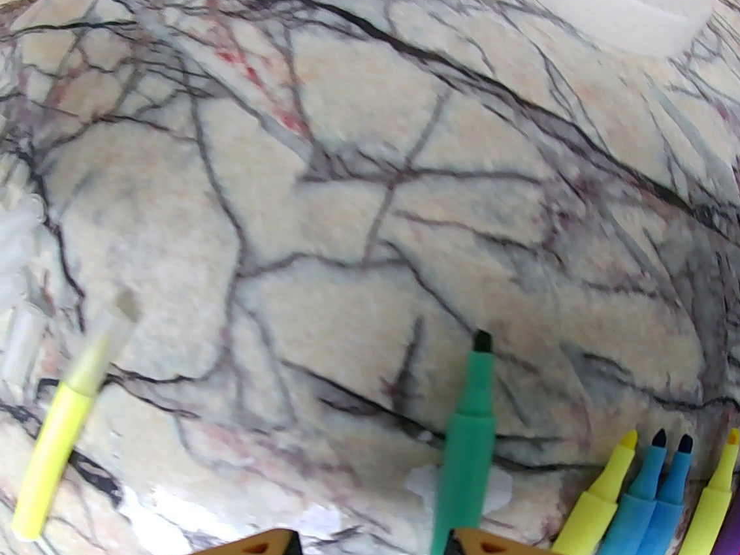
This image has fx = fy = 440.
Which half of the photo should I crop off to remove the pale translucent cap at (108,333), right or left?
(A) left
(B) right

A

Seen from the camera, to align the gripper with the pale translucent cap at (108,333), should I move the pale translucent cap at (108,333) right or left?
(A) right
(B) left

A

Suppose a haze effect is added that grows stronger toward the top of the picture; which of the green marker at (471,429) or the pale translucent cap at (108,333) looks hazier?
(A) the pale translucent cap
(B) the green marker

A

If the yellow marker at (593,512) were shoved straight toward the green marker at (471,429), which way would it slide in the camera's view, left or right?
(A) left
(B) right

A

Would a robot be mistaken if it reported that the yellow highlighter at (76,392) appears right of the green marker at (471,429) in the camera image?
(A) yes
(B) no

A

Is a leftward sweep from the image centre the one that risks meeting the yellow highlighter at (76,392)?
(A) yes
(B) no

A

